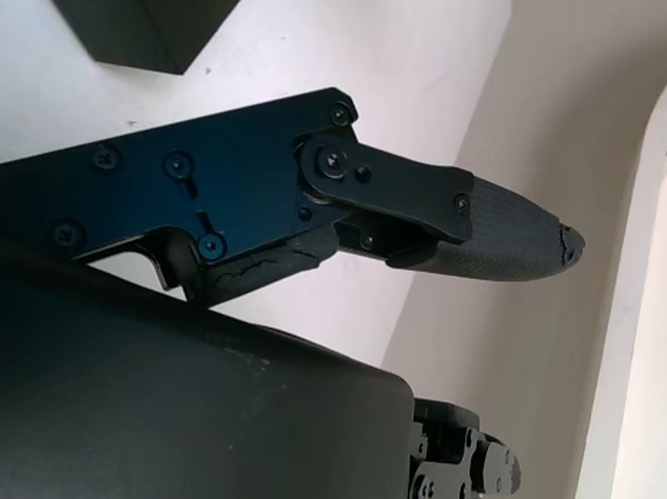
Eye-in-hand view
range delta the point at (637, 22) minus the point at (666, 482) (m) = 0.330
the point at (495, 146) camera depth (m) = 1.089
the point at (576, 5) observed depth (m) = 1.157
the point at (611, 363) camera depth (m) = 0.684
